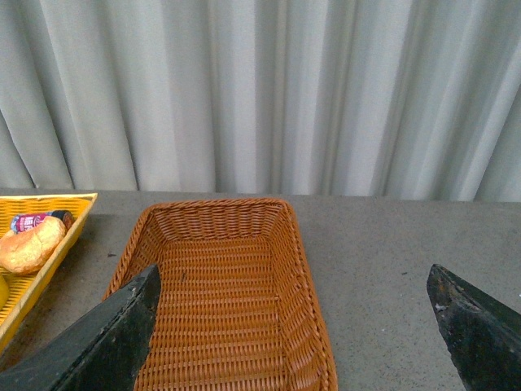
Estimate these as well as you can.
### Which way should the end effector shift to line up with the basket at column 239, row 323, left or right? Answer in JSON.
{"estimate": "left"}

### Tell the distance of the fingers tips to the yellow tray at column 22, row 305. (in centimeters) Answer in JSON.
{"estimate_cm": 41.1}

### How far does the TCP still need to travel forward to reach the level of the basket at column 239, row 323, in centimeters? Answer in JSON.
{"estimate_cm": 19.1}

